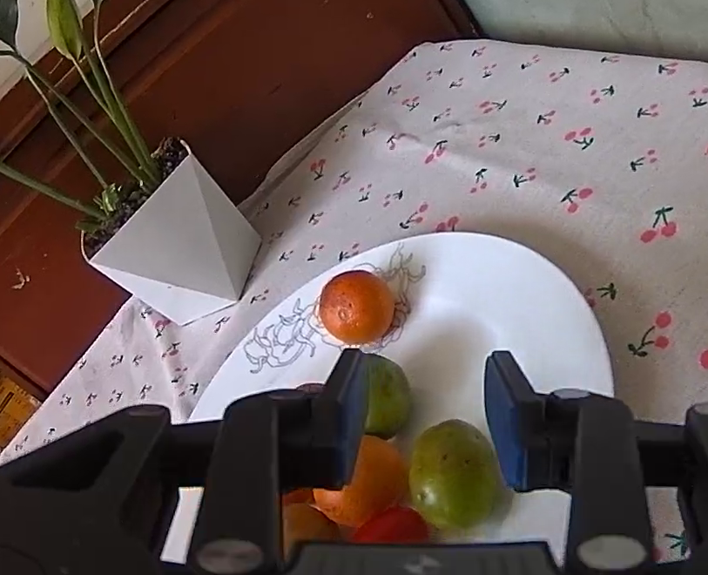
- Please report the distance between the lens and the surface at 532,79. Round it. Tell me briefly.
- Depth: 33 cm.
- Need to know if the surface at 541,228 is further from the camera than the surface at 666,524. Reply YES or NO.
- YES
- What's the distance from my viewpoint to the surface at 72,421? Round it. Answer in a sentence.
- I'd say 41 cm.
- what's the real distance the surface at 643,299 to the surface at 532,79
Round it. Answer in a sentence.
- I get 17 cm.
- Which of the surface at 643,299 or the surface at 586,30 is the shorter distance from the camera? Answer in a sentence.
- It's the surface at 643,299.
- distance camera the surface at 229,319
Round it. Answer in a sentence.
- That's 38 cm.
